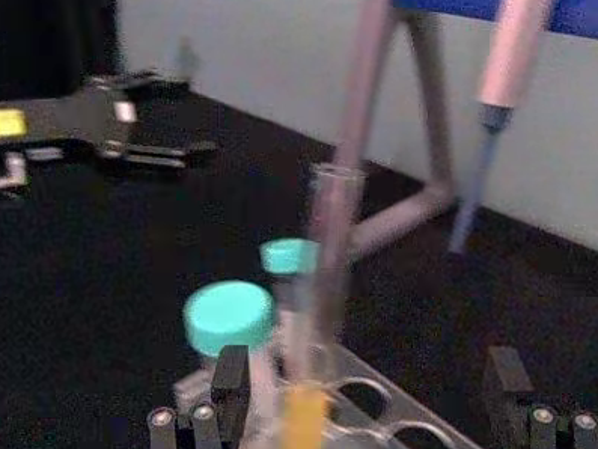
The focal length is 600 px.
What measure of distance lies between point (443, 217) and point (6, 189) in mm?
352

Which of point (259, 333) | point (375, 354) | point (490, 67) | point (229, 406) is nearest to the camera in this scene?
point (229, 406)

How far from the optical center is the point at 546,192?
19.76 inches

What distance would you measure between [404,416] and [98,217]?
0.384 m

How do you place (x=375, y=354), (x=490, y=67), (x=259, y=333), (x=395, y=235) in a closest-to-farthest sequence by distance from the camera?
(x=259, y=333) → (x=490, y=67) → (x=375, y=354) → (x=395, y=235)

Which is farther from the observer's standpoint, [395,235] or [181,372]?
[395,235]

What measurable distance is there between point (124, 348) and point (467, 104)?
35.2cm

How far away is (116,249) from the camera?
0.508 meters

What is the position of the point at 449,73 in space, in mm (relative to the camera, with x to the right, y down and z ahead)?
(139, -140, 531)

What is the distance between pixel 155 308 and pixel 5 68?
667mm

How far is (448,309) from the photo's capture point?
1.405 feet

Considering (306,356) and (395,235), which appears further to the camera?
(395,235)

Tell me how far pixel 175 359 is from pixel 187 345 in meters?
0.013

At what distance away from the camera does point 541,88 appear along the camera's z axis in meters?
0.469

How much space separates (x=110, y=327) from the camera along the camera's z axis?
421 mm

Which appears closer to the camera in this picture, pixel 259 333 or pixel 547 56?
pixel 259 333

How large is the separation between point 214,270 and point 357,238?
11.8 centimetres

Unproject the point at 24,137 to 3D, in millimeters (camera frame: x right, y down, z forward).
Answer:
(-177, -56, 391)

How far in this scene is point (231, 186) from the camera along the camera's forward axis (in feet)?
1.980

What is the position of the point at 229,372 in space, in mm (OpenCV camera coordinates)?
(-17, 37, 153)

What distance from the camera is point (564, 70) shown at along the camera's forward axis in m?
0.448

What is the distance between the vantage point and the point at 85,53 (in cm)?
95.8

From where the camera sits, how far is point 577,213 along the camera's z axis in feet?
1.599
